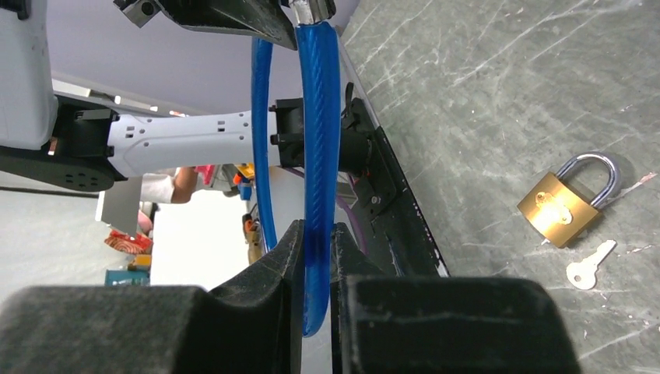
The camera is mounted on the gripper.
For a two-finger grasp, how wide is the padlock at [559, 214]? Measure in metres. roughly 0.043 metres
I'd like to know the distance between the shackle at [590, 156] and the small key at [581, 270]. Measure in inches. roughly 3.4 inches
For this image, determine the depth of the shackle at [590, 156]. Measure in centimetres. roughly 25.1 centimetres
